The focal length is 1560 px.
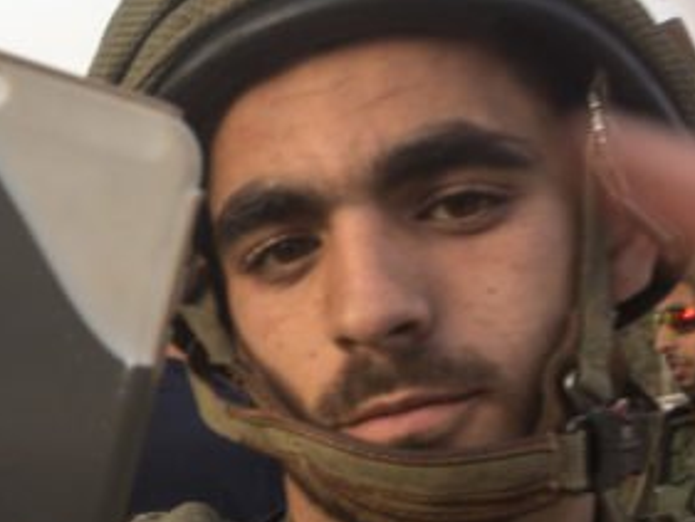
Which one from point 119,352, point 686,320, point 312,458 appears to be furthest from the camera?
point 686,320

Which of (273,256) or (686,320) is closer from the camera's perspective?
(273,256)

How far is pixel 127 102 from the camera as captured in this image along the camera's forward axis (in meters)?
1.08

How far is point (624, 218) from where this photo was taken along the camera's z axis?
182 cm

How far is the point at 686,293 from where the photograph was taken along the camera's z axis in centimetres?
541

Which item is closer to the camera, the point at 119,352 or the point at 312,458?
the point at 119,352

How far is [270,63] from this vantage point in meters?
1.74

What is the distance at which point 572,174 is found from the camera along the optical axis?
1792 mm

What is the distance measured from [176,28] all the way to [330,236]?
0.98ft

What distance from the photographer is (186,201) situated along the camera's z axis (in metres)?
1.07

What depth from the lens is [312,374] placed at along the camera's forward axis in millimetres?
1631

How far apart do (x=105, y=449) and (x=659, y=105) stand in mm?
1041

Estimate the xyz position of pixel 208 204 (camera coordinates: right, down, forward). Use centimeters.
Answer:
(-16, -6, 175)

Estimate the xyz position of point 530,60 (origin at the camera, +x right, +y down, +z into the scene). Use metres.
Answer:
(0.20, -0.23, 1.82)

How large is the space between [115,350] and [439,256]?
681 millimetres

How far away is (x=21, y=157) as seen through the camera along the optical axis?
1.06 meters

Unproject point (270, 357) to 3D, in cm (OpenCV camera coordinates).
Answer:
(-8, 10, 169)

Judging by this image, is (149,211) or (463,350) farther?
(463,350)

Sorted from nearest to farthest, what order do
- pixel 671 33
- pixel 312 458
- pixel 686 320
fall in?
pixel 312 458
pixel 671 33
pixel 686 320

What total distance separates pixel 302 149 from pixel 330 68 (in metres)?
0.11

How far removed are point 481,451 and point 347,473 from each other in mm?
132

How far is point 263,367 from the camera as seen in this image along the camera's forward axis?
5.58ft

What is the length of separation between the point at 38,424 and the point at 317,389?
63 centimetres
